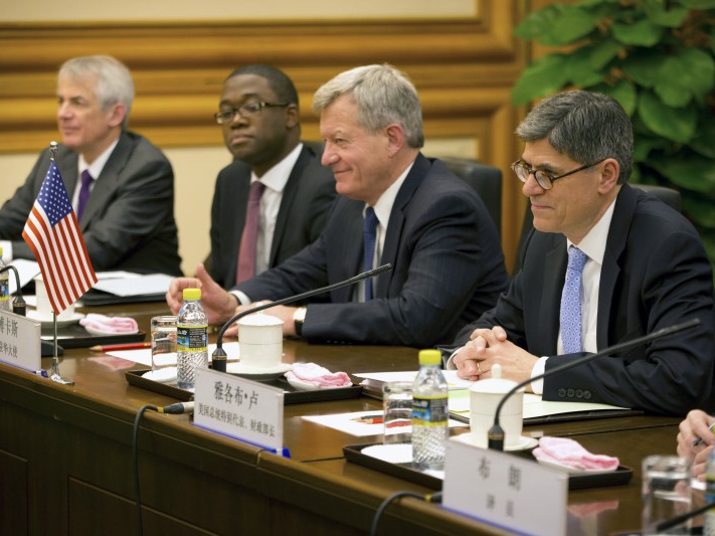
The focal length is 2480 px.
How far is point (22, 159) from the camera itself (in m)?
11.6

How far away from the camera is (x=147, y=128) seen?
11875mm

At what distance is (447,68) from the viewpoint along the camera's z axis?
12907mm

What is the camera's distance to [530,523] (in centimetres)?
338

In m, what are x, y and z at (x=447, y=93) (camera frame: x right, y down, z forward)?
(0.47, -0.91, 12.92)

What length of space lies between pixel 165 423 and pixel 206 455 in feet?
0.86

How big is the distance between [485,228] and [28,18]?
4620 mm

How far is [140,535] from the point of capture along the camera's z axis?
5.06 meters

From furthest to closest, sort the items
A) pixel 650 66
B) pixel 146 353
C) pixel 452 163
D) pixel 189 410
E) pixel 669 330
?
pixel 650 66
pixel 452 163
pixel 146 353
pixel 189 410
pixel 669 330

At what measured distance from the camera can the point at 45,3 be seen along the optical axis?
1143 cm

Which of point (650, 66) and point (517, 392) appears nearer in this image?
point (517, 392)

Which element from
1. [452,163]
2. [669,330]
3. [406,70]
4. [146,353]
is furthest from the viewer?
[406,70]

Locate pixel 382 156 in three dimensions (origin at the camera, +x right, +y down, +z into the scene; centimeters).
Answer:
(8, -34, 750)

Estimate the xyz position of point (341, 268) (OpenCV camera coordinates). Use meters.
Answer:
(-0.05, 0.00, 7.87)

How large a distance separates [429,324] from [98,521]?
5.90 ft

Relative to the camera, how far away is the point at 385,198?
296 inches

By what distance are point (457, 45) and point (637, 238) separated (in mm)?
7452

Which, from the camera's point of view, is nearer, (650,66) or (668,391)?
(668,391)

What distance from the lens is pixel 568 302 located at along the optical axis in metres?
5.82

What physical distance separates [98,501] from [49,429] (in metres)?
0.38

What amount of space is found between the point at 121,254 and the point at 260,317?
4.35 metres

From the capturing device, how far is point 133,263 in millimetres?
9944

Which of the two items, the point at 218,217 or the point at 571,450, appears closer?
the point at 571,450
